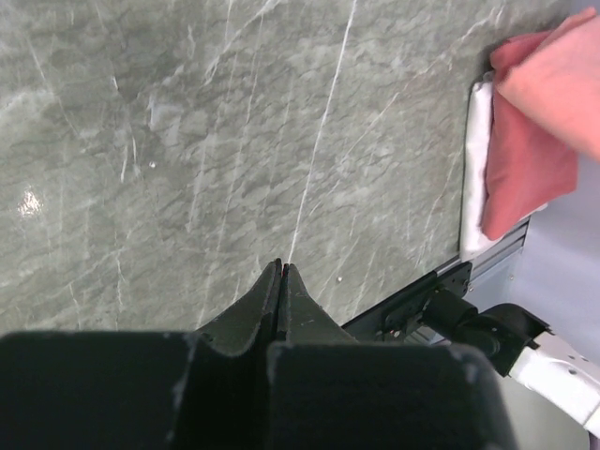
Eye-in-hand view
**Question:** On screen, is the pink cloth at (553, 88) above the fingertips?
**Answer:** yes

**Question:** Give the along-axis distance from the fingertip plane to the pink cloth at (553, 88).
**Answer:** 282 mm

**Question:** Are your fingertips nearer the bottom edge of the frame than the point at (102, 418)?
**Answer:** no

